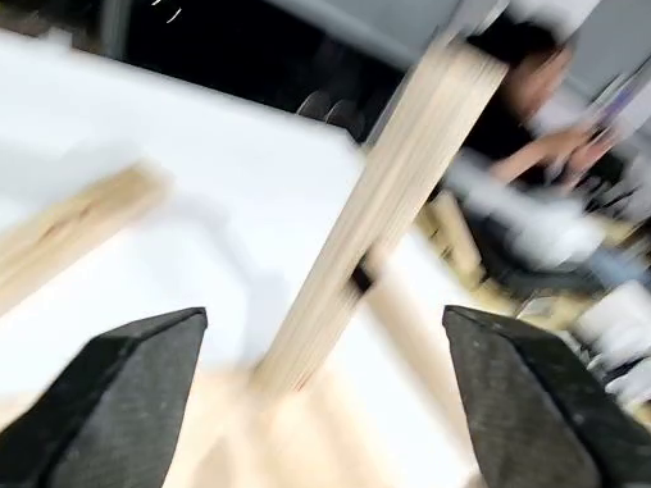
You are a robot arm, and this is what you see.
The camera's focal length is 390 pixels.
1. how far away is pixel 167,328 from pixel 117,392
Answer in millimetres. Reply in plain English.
The distance from pixel 117,392 to pixel 167,328 is 21 millimetres.
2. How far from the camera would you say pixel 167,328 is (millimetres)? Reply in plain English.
From the viewpoint of this photo, pixel 167,328 is 80 millimetres away.
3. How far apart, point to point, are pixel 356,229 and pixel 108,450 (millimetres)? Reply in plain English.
The straight-line distance between pixel 356,229 and pixel 108,450 is 152 millimetres.
